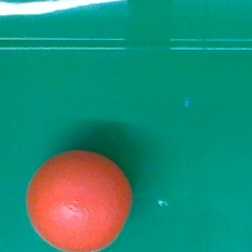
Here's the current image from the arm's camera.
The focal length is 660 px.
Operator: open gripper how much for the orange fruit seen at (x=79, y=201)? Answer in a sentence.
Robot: The span of the orange fruit seen at (x=79, y=201) from edge to edge is 7.0 cm.
